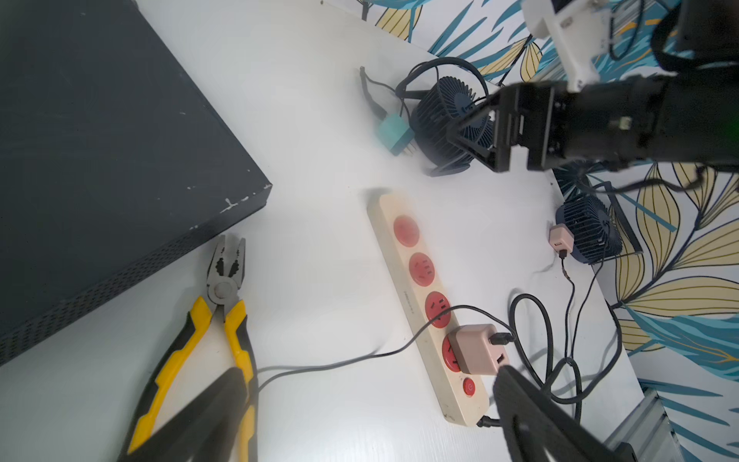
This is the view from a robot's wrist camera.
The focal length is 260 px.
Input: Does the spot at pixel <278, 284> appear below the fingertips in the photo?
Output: No.
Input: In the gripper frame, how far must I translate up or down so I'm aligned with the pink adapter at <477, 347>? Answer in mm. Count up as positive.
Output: -123
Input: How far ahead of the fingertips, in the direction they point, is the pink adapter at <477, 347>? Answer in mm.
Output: 115
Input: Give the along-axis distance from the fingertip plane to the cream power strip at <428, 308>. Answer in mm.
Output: 153
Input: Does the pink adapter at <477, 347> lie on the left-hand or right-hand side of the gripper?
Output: right
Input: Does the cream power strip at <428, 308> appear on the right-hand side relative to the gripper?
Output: Yes.
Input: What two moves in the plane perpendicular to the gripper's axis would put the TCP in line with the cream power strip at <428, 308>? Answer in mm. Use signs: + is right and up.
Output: [65, -112]
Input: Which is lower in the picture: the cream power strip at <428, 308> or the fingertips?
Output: The fingertips.
